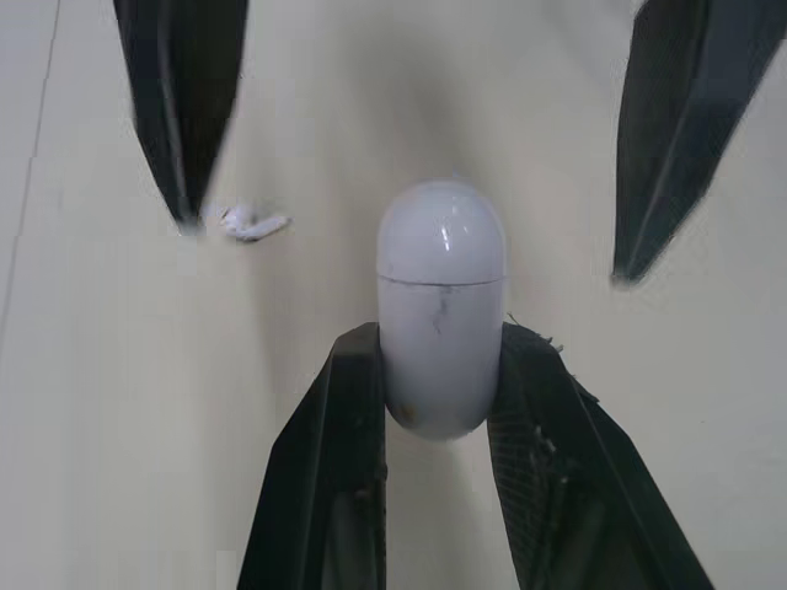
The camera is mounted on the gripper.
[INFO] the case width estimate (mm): 20
